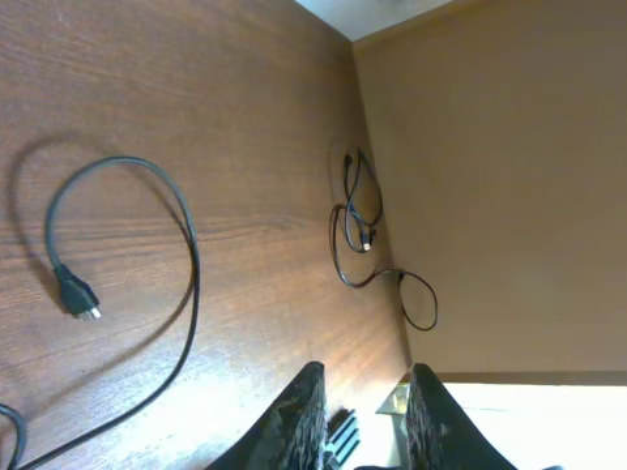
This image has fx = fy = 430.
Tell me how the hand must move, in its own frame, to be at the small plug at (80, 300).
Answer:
25.1 cm left, 13.5 cm down, 22.5 cm forward.
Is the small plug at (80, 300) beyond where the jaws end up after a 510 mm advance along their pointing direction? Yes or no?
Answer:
no
